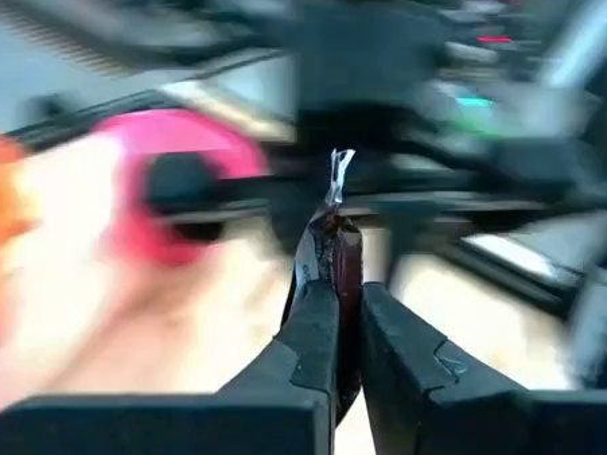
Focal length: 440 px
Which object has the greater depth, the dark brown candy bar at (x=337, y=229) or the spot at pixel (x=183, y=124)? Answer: The spot at pixel (x=183, y=124) is deeper.
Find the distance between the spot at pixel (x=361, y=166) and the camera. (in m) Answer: 0.176 meters or so.
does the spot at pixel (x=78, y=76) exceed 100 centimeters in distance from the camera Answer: Yes
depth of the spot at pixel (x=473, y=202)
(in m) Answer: That's 0.182 meters.
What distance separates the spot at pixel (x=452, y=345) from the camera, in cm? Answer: About 7.3 centimeters from the camera.
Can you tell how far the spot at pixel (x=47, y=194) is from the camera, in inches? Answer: It's 19.6 inches away.
